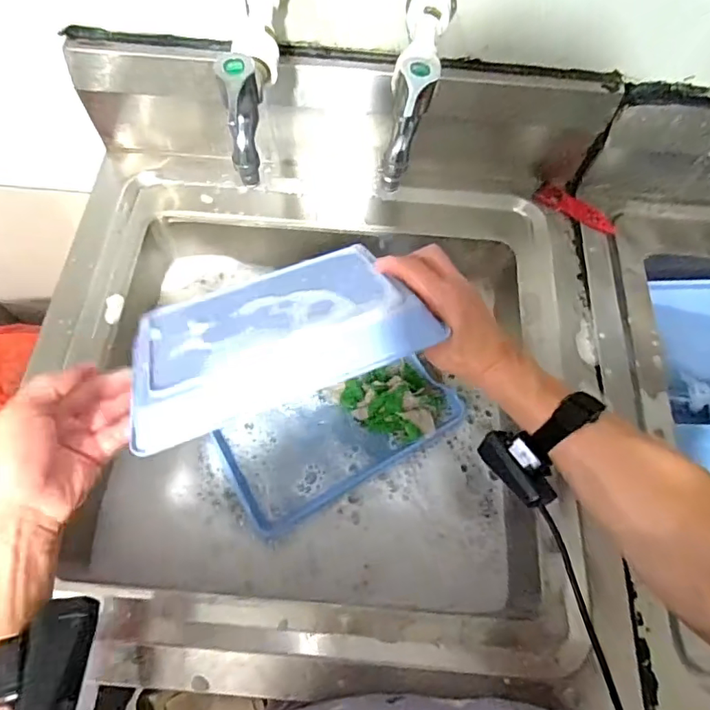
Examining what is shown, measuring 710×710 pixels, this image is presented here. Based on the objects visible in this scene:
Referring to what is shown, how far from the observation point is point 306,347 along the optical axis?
0.421m

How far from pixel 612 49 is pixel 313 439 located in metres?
0.559

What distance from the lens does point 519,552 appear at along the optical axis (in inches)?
22.25

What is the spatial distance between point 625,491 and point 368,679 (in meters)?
0.259

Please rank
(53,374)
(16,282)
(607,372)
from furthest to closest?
1. (16,282)
2. (607,372)
3. (53,374)

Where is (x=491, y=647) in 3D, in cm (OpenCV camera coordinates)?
(11.9, 25.5, 44.9)

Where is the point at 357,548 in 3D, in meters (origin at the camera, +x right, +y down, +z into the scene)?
(0.002, 0.218, 0.571)

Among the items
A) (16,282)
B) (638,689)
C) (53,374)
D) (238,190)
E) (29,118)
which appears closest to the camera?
(53,374)

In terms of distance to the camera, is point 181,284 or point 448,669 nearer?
point 448,669

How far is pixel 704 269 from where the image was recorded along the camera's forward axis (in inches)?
26.85

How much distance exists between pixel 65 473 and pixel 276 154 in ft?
1.489

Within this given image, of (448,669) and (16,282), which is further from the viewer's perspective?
(16,282)

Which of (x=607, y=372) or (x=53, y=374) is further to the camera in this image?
(x=607, y=372)

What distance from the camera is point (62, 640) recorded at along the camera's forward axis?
30.0cm

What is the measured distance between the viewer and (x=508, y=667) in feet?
1.432

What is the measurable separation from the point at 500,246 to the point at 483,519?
1.081ft

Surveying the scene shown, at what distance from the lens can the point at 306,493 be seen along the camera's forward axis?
0.589 meters

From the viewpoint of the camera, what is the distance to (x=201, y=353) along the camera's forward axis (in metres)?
0.435

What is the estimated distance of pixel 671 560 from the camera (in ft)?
1.133

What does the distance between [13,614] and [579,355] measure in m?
0.545

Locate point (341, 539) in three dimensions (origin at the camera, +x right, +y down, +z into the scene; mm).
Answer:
(-16, 209, 572)

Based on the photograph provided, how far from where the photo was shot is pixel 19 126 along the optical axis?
1055mm

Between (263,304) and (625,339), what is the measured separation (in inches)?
15.63
